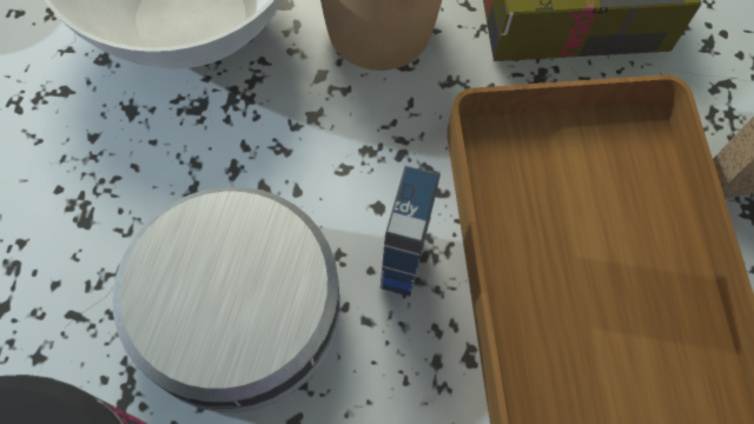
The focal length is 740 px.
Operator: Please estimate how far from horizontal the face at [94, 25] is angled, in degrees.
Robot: About 58°
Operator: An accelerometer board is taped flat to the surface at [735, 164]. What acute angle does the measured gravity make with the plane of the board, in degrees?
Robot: About 0°
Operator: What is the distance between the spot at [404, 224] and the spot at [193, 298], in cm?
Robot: About 8.5 cm
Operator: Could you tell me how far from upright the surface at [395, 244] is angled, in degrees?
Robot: About 0°
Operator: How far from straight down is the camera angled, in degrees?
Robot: About 23°
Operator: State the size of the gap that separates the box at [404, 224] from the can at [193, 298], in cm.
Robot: About 1.7 cm
